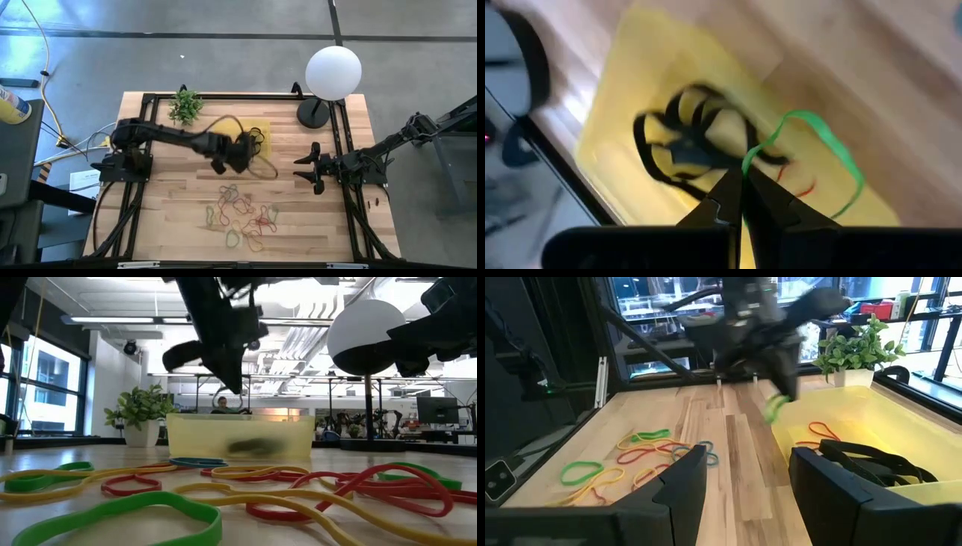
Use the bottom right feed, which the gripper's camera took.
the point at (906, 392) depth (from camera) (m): 0.535
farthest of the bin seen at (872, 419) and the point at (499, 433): point at (499, 433)
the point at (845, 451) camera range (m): 0.360
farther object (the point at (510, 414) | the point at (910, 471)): point at (510, 414)
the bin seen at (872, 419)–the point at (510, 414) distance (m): 2.457
